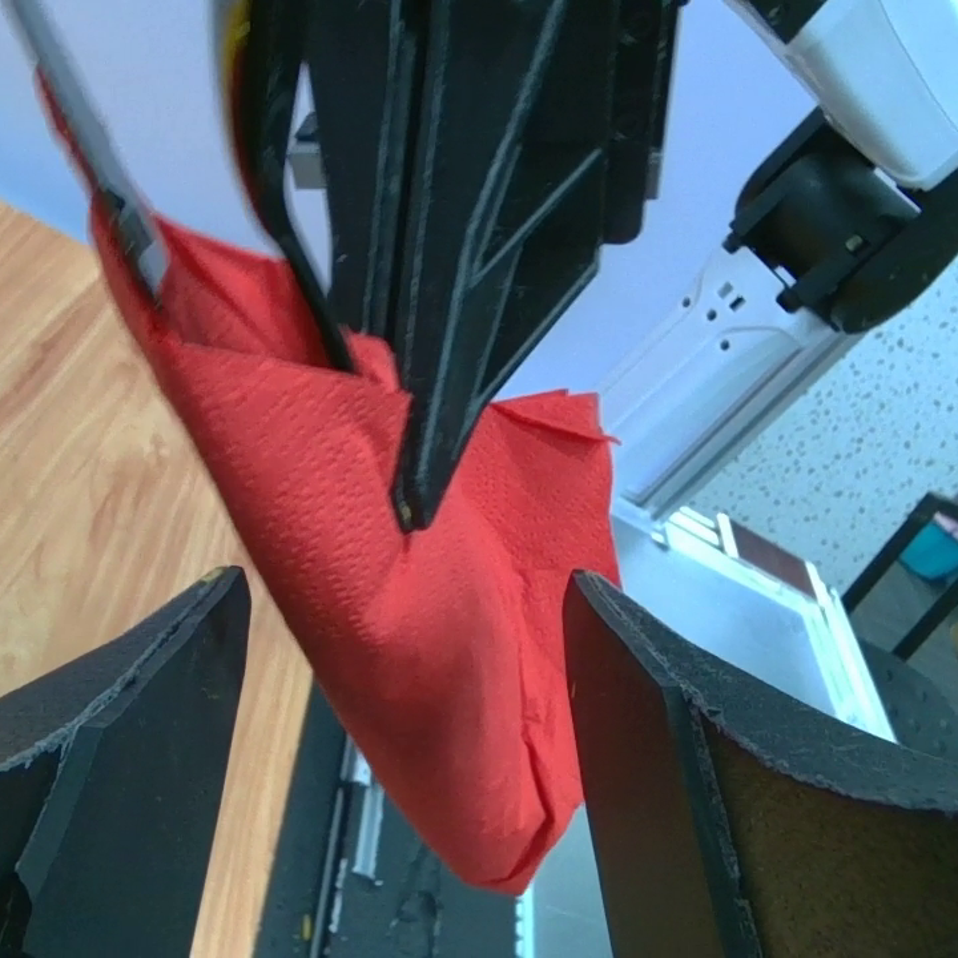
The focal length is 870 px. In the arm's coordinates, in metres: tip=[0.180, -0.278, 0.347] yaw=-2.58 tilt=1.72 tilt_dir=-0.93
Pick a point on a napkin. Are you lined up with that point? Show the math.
Napkin: at (425, 579)
Spot straight below the gripper: (404, 597)
Offset right in the picture ≈ -0.001 m
Offset up in the picture ≈ -0.005 m, ignoring height (the point only appears above the landing spot because of the viewpoint)
Picture right, in the arm's axes = (cos(yaw), sin(yaw)) = (cos(-2.58), sin(-2.58)) = (-0.846, -0.533)
Picture up, in the arm's axes = (-sin(yaw), cos(yaw)) = (0.533, -0.846)
Move = offset right × picture right + offset up × picture up = -0.001 × (-0.846, -0.533) + (-0.005) × (0.533, -0.846) = (-0.002, 0.005) m
Goal = tip + move = (0.180, -0.278) + (-0.002, 0.005) = (0.178, -0.273) m
Length of the move = √((-0.002)² + 0.005²) = 0.005 m
Lined up (within 0.02 m)? 0.005 < 0.02, so yes
